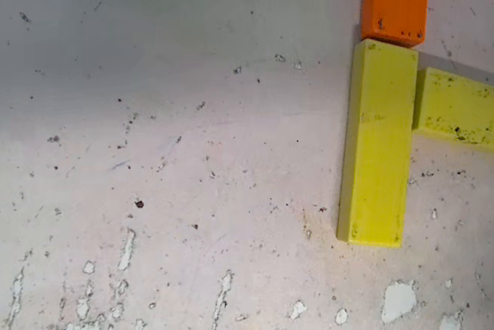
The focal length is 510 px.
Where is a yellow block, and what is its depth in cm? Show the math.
Location: (384, 65)
Endpoints: (346, 140), (410, 146)
Size in pixels = √((410 - 346)² + (146 - 140)²) = 64 px
Physical size ≈ 3.2 cm
Distance = focal length · physical size / size in pixels = 510 · 3.2 / 64 = 25.5 cm
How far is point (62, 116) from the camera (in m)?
0.21
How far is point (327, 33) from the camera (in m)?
0.24
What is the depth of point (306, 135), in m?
0.24
